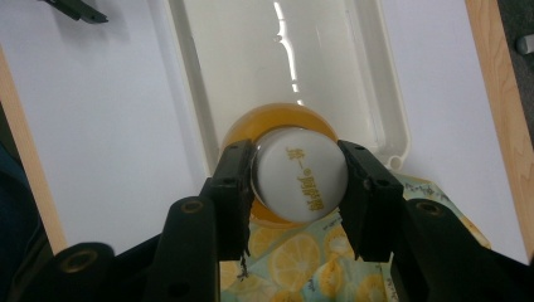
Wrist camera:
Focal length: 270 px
How far into the scene is the white cap seen at [299, 166], counting from the camera? Tell me briefly. Answer: 9.1 centimeters, roughly.
width of the white cap seen at [299, 166]? Tell me briefly. Answer: Close to 3.2 centimeters.
